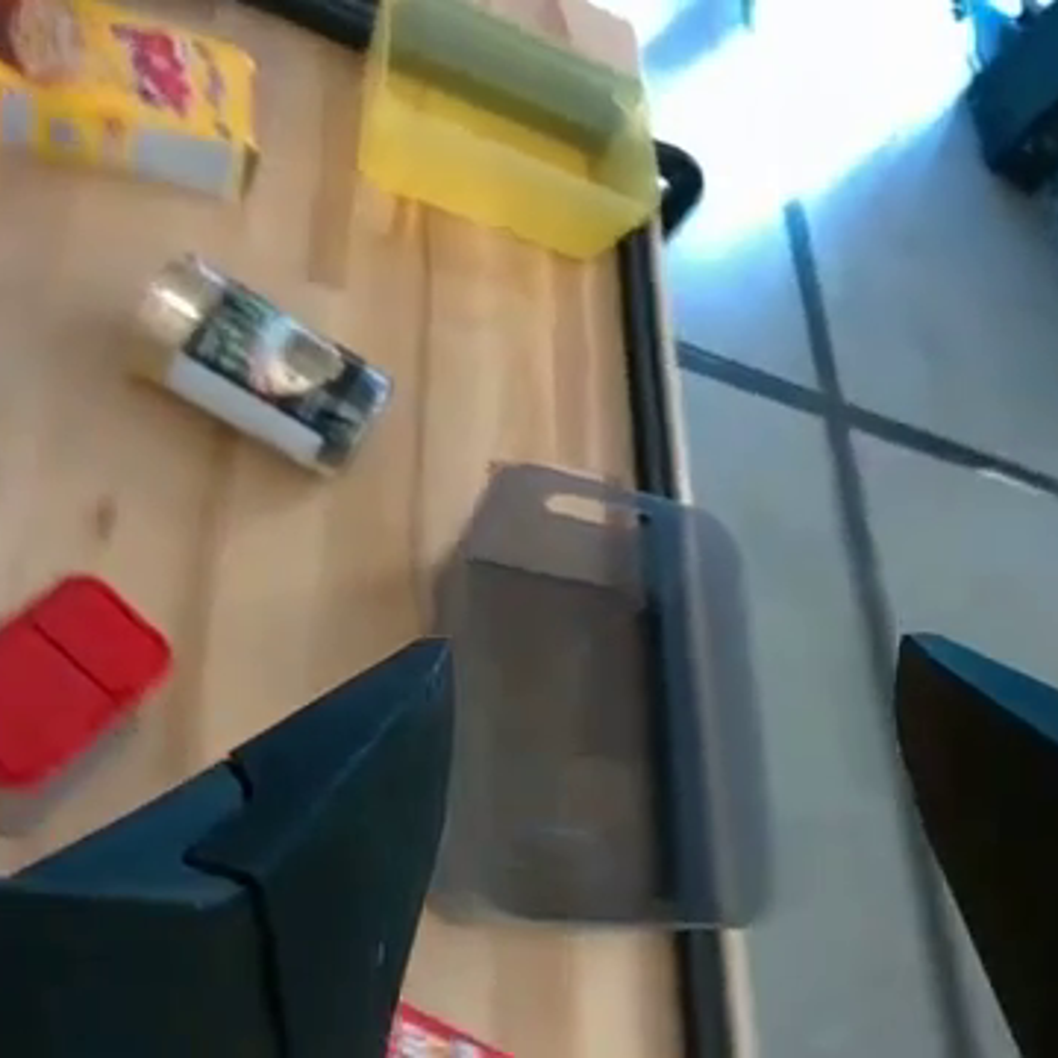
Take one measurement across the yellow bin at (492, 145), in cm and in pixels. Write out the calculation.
Actual span ≈ 18.6 cm
Opposite edges: (365, 74), (656, 178)
Span in pixels = √((656 − 365)² + (178 − 74)²) = 309 px
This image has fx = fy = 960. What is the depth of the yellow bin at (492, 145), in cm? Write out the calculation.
Depth = focal length × actual span ÷ span in pixels = 960 × 18.6 ÷ 309 = 57.8 cm
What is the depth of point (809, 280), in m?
2.380
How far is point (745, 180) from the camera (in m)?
2.425
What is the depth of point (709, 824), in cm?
44.6
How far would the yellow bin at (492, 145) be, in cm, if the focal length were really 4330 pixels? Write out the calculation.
Depth = focal length × actual span ÷ span in pixels = 4330 × 18.6 ÷ 309 = 260.6 cm
